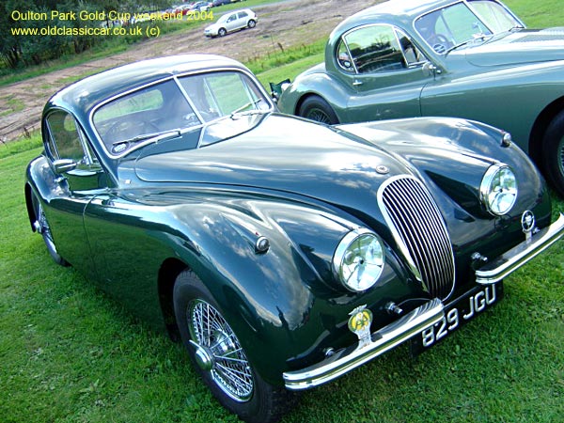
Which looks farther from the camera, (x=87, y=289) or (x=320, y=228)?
(x=87, y=289)

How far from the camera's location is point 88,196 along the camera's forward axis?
13.2 ft

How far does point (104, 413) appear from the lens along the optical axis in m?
3.17

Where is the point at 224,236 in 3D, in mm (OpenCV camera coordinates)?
(-276, 119, 2617)

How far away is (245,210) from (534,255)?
161 centimetres

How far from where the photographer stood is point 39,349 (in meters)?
3.99

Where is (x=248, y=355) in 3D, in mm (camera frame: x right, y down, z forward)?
(-151, 654, 2484)

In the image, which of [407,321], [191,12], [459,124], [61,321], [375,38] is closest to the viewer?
[407,321]

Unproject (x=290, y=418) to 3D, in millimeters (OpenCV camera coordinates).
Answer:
(46, 1068, 2826)

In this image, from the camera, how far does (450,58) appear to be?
17.5 feet

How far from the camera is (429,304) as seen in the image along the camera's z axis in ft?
8.70

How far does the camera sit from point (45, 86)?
2839 cm

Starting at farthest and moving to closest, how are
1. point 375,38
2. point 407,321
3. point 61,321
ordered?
point 375,38
point 61,321
point 407,321

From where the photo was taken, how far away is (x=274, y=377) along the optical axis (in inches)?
94.9

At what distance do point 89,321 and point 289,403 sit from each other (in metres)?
2.19

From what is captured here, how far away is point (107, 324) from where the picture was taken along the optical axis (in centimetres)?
412

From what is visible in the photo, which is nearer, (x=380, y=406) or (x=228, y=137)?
(x=380, y=406)

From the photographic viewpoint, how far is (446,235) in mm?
2922

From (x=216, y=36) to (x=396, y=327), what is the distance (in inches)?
1326

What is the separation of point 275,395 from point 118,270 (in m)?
1.53

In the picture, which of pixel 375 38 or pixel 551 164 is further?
pixel 375 38

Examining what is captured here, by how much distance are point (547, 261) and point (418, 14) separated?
3087 millimetres

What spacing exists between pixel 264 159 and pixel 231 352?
117 cm
